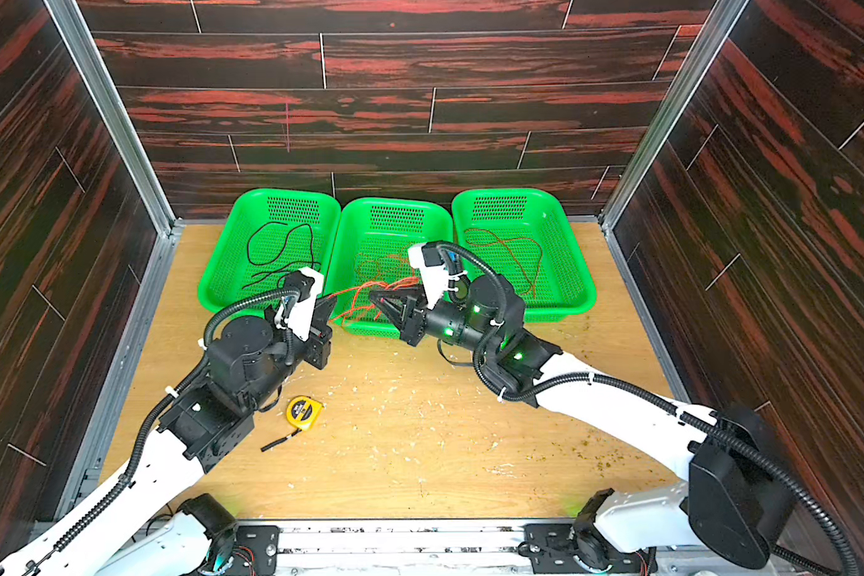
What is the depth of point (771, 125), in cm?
75.6
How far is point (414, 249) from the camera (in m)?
0.655
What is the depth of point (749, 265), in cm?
80.0
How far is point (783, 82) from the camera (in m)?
0.745
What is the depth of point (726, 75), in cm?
85.7
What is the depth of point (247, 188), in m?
1.154
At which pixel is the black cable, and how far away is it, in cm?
(312, 261), 113.4 cm
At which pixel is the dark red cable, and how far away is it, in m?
(533, 290), 1.066 m
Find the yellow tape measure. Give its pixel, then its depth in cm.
(303, 412), 88.5 cm
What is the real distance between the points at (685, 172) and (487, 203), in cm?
41.7
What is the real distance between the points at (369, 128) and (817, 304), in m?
0.817
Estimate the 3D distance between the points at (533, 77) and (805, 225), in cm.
51.5
